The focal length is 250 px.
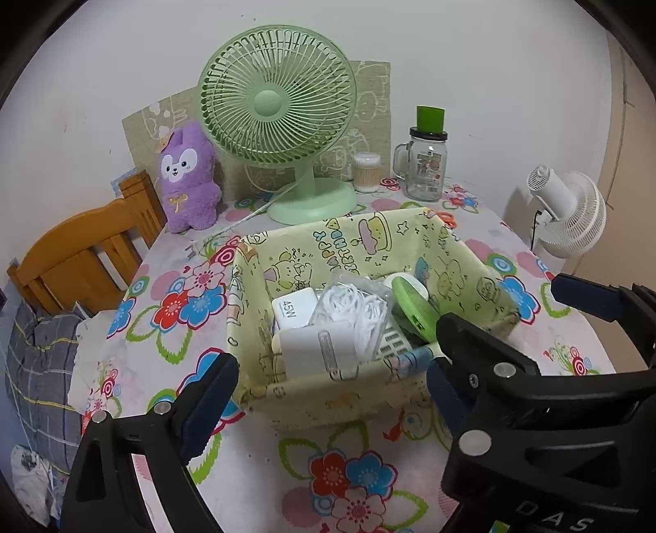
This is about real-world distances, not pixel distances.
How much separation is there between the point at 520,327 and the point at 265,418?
285 millimetres

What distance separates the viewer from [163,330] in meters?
0.274

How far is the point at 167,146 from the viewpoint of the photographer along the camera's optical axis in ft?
1.204

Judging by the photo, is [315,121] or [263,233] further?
[315,121]

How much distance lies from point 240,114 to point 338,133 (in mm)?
134

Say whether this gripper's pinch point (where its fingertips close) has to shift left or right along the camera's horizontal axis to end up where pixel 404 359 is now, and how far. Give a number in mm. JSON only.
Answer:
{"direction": "right", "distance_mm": 39}

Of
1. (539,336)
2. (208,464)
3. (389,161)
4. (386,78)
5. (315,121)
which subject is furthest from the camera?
(389,161)

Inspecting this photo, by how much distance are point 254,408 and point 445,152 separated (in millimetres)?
487

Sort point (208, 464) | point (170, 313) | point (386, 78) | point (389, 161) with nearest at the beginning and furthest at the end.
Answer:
point (208, 464), point (170, 313), point (386, 78), point (389, 161)

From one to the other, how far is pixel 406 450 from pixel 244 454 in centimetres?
13.6

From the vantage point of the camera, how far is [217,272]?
1.137 ft

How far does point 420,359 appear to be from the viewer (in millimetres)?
126

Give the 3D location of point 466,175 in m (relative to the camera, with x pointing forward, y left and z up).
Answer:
(0.571, -0.372, 0.304)

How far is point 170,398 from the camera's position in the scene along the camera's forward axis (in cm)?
20.9

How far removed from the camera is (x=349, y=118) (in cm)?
28.1

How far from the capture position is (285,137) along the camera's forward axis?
11.04 inches

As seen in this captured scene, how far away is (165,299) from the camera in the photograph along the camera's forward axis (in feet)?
1.038

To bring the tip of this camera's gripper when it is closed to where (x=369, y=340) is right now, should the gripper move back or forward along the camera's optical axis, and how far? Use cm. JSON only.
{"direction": "forward", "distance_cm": 5.7}

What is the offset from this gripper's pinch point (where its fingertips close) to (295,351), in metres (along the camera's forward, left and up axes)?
(0.017, 0.021, -0.004)

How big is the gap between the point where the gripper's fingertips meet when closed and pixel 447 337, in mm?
62

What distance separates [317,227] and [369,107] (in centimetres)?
39.7

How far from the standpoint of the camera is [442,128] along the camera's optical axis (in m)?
0.354

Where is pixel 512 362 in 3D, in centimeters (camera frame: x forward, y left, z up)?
(6.1, -5.7, -2.4)

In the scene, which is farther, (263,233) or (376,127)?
(376,127)

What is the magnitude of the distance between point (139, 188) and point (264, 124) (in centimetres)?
37.0

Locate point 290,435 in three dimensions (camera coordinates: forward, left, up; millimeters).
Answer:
(186, 34, -126)

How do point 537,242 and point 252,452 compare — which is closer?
point 252,452
